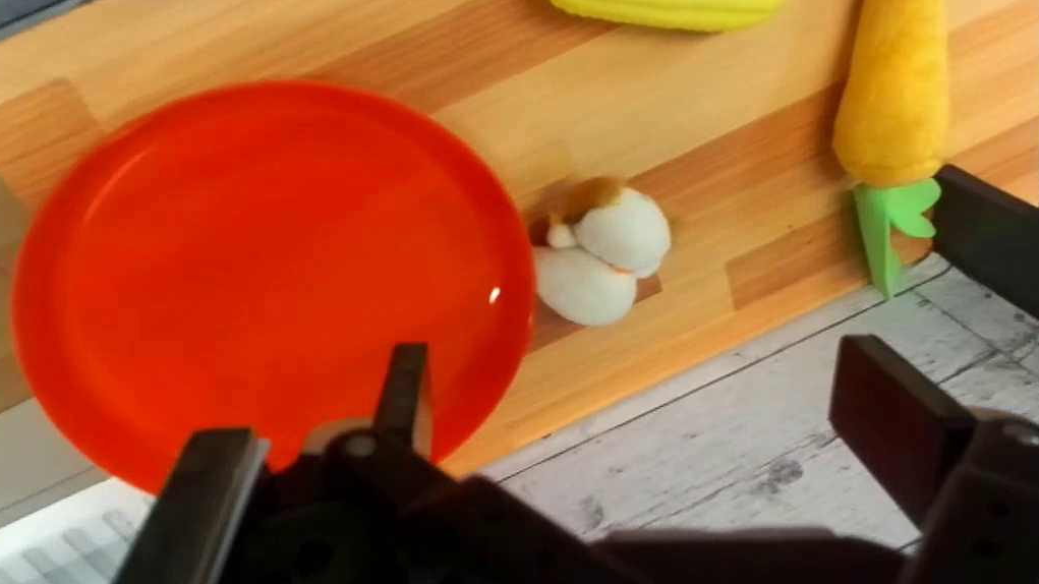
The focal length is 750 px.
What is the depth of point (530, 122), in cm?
28.0
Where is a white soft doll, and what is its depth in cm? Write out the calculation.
Location: (611, 231)
Opposite edges: (557, 311), (637, 191)
Size in pixels = sqrt((637 - 557)^2 + (311 - 191)^2) = 144 px
Actual size ≈ 5.6 cm
Depth = focal length * actual size / size in pixels = 750 * 5.6 / 144 = 29.2 cm
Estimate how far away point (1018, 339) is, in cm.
31.1
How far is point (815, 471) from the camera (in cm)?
29.6
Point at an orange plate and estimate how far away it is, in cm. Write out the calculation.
Location: (280, 231)
Opposite edges: (12, 310), (529, 250)
Size in pixels = sqrt((529 - 12)^2 + (310 - 250)^2) = 520 px
Actual size ≈ 18.1 cm
Depth = focal length * actual size / size in pixels = 750 * 18.1 / 520 = 26.1 cm
